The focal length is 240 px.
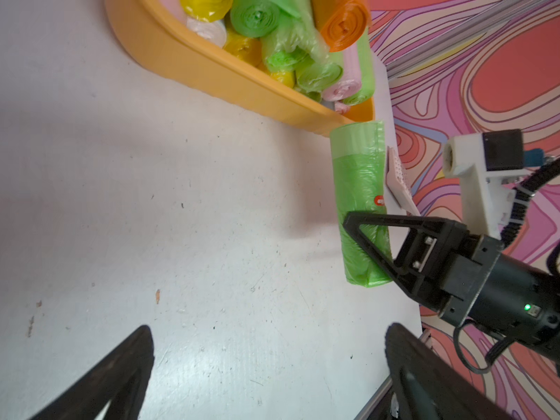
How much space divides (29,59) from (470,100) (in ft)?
2.723

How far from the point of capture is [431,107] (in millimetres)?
689

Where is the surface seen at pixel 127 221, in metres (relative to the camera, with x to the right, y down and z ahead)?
(-0.112, 0.008, 0.165)

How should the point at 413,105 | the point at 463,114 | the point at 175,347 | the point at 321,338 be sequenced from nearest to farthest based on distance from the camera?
1. the point at 175,347
2. the point at 321,338
3. the point at 463,114
4. the point at 413,105

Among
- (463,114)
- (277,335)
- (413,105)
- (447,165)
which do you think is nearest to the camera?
(447,165)

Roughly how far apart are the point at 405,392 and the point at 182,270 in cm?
16.4

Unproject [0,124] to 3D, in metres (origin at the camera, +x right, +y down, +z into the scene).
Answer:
(-0.159, -0.045, 0.123)

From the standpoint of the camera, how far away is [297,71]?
0.251 meters

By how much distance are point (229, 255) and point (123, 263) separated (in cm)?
9.0

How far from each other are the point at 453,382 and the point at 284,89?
0.201 m

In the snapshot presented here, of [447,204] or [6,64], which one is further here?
[447,204]

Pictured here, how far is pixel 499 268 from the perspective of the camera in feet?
0.636

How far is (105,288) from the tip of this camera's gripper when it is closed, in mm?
124

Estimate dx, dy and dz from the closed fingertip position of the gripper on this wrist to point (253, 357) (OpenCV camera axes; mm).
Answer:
(-21, 88, 137)

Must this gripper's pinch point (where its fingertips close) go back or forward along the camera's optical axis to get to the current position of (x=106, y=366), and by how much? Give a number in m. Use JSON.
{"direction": "back", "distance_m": 0.024}

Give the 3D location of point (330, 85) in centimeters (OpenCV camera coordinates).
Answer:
(5.9, -13.9, 28.3)

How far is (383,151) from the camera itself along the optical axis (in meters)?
0.234

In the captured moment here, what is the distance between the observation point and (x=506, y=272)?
193 millimetres

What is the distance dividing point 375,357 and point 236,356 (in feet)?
1.007

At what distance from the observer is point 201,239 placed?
20.6cm

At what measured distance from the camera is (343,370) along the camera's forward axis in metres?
0.344

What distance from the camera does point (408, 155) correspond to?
72.5 centimetres

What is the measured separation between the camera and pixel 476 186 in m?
0.206

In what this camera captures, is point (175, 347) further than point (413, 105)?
No

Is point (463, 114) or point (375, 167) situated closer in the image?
point (375, 167)

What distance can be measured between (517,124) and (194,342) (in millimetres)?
779

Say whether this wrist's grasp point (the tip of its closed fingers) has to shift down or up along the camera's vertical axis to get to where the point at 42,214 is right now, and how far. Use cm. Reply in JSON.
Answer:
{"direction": "up", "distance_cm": 4.7}
